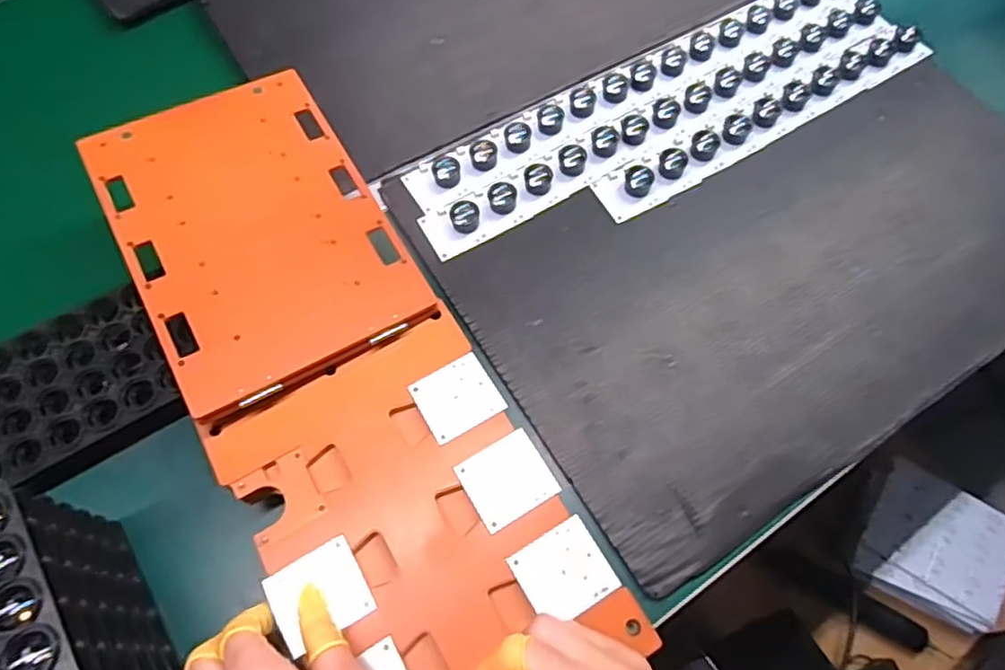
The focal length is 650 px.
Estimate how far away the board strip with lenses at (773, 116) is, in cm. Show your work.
Edges: (600, 203), (916, 27)
True span ~ 30.2 cm
Span in pixels = sqrt((916 - 600)**2 + (203 - 27)**2) = 362 px
Distance from the camera = focal length * true span / span in pixels = 650 * 30.2 / 362 = 54.2 cm
